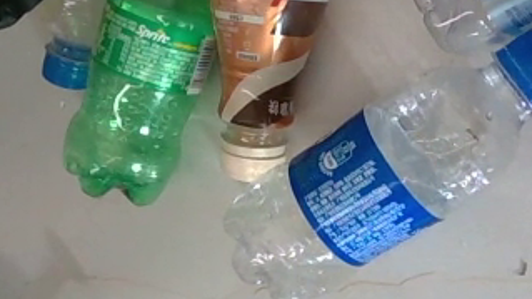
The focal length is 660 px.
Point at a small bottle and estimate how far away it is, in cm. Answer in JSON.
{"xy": [421, 149], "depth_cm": 24.7}
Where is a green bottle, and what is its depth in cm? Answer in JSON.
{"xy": [154, 52], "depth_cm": 31.4}
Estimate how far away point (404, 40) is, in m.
0.301
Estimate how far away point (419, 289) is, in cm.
30.1
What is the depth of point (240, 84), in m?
0.307
